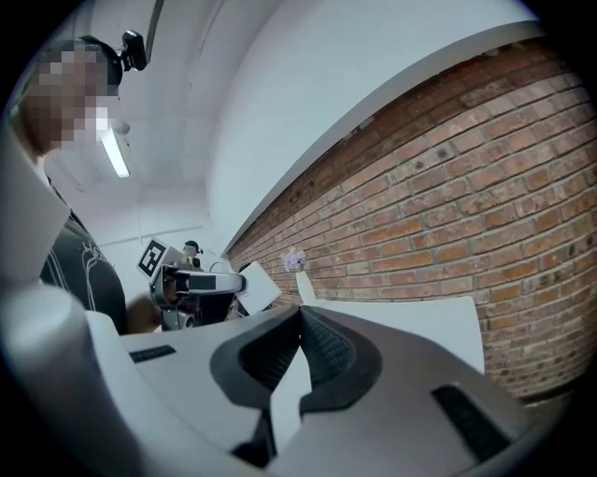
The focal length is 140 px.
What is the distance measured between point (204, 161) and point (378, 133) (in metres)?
2.889

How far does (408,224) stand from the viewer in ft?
1.335

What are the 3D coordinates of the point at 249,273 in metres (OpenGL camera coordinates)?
(-0.071, -0.051, -0.198)

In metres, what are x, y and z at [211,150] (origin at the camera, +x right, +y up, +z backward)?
(-1.469, 1.484, -1.928)

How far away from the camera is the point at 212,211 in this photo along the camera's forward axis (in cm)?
233.4

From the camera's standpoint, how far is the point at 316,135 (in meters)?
0.456

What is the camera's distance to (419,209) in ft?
1.223

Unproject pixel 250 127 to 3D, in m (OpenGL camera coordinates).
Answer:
(-0.339, 0.789, -0.817)

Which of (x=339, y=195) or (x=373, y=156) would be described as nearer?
(x=373, y=156)

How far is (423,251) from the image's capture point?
1.245ft

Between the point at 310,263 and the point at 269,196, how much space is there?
1.566 feet

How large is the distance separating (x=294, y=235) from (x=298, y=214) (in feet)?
0.472

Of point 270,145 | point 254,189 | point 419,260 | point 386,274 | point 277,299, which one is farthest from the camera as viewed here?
point 277,299

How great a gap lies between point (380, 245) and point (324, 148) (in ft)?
1.490

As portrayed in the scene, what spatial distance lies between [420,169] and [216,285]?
60.6 centimetres

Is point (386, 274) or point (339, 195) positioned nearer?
point (386, 274)

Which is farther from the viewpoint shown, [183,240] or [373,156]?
[183,240]

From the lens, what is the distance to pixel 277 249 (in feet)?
3.552

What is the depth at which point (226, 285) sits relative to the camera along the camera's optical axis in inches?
6.88

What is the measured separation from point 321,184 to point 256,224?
0.827 m

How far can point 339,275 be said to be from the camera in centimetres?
67.5

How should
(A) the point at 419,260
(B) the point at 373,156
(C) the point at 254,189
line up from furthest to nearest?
(C) the point at 254,189 → (B) the point at 373,156 → (A) the point at 419,260

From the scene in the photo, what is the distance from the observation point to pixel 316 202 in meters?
0.710
